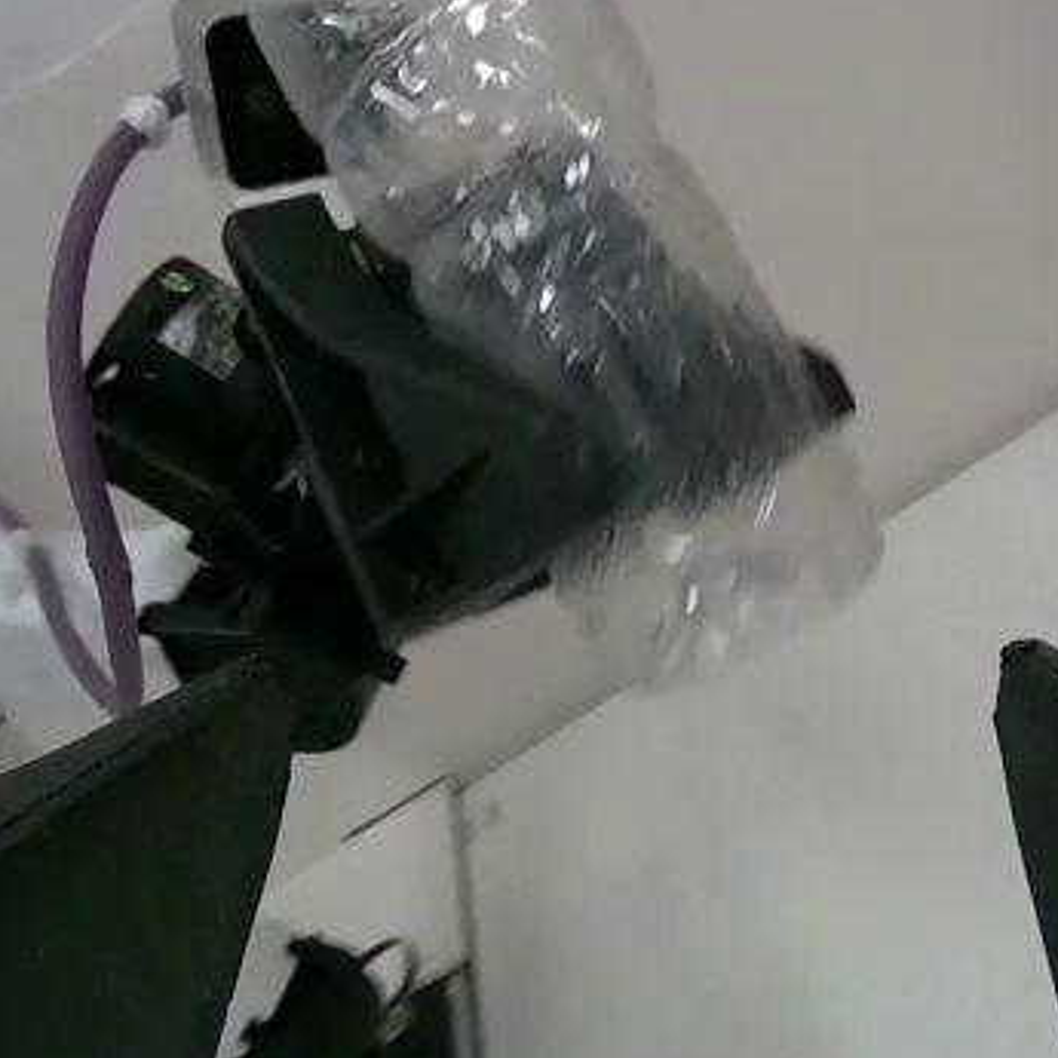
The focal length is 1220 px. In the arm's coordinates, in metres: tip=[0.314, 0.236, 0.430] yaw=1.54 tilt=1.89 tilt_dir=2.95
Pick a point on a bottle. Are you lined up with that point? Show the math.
Bottle: pixel (446, 38)
Going straight down, the gripper lands: below the picture
Offset right in the picture ≈ -0.010 m
Offset up in the picture ≈ 0.121 m
Picture right, in the arm's axes = (cos(yaw), sin(yaw)) = (cos(1.54), sin(1.54)) = (0.031, 1.000)
Picture up, in the arm's axes = (-sin(yaw), cos(yaw)) = (-1.000, 0.031)
Move = offset right * picture right + offset up * picture up = -0.010 * (0.031, 1.000) + 0.121 * (-1.000, 0.031) = (-0.121, -0.006) m
Goal = tip + move = (0.314, 0.236) + (-0.121, -0.006) = (0.193, 0.230) m
Distance to move = sqrt((-0.121)^2 + (-0.006)^2) = 0.121 m
Lined up (within 0.02 m)? 0.121 >= 0.02, so no
